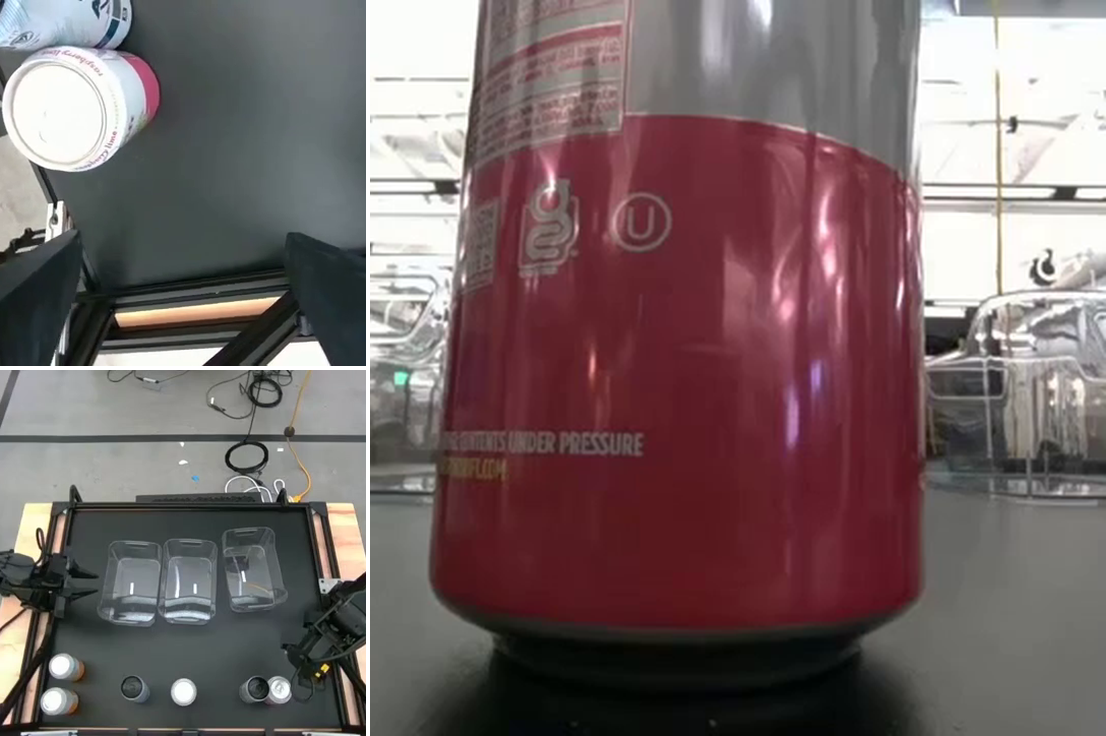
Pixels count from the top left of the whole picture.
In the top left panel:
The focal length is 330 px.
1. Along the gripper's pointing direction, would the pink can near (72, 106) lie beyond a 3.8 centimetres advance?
yes
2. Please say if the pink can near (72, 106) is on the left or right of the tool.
left
